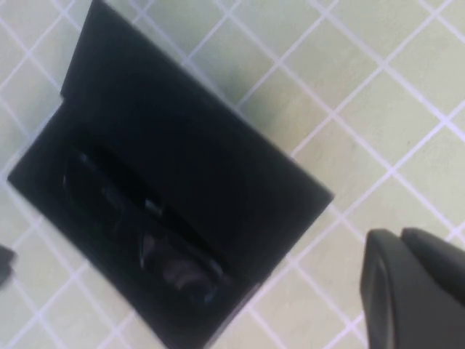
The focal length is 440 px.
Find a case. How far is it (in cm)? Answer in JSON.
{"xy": [181, 116], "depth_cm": 23.7}
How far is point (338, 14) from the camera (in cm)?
29.4
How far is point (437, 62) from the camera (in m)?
0.276
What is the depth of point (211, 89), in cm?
31.1
